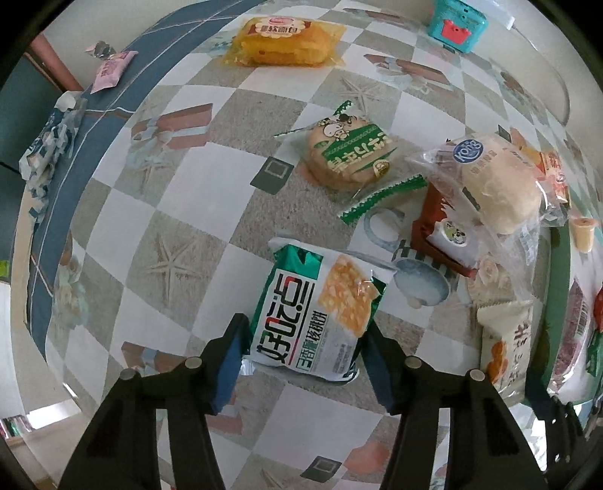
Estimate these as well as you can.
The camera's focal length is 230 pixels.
Query: How far does the surface at (185,238) lie from the point of view of this shot? Reply in plain English.
Result: It's 13.7 centimeters away.
Query: Would you say the surface at (190,142) lies more than 10 centimeters from where the camera is? Return a boolean.
Result: True
Query: Can you measure the surface at (185,238) to the surface at (190,142)? Reply in plain English.
Result: They're about 7.9 centimeters apart.
Query: How much distance separates the camera from the surface at (239,397)? Reply in plain English.
Result: Maybe 12.1 centimeters.
Query: Please report the distance between the lens and the surface at (310,275). Reply in plain English.
Result: I'd say 10.5 centimeters.
